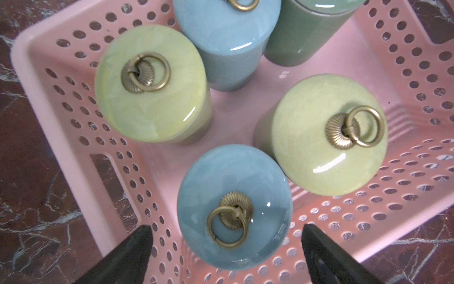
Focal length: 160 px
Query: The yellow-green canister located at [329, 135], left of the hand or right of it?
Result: right
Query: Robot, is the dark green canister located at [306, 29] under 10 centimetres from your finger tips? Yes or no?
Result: no
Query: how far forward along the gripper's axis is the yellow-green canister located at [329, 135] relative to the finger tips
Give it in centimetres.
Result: 2.9 centimetres
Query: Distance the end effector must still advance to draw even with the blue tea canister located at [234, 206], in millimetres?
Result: 7 millimetres
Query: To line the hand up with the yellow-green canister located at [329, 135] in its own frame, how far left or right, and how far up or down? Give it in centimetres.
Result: 6.5 centimetres to the right and 4.6 centimetres up
